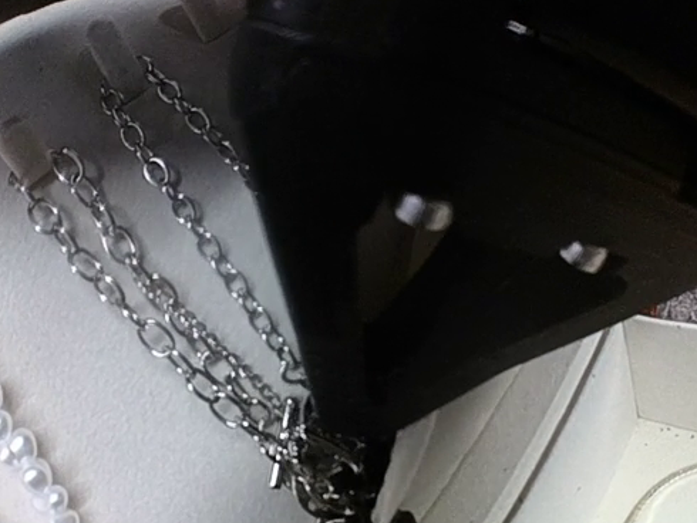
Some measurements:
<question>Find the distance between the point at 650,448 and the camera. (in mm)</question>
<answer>About 128 millimeters</answer>
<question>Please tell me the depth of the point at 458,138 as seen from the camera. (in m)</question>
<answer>About 0.04 meters</answer>
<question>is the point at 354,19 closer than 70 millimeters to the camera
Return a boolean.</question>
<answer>True</answer>
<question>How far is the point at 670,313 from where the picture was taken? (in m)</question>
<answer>About 0.17 meters</answer>
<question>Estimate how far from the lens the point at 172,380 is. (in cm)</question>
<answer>About 9 centimeters</answer>
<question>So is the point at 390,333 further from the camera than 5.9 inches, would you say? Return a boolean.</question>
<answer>False</answer>
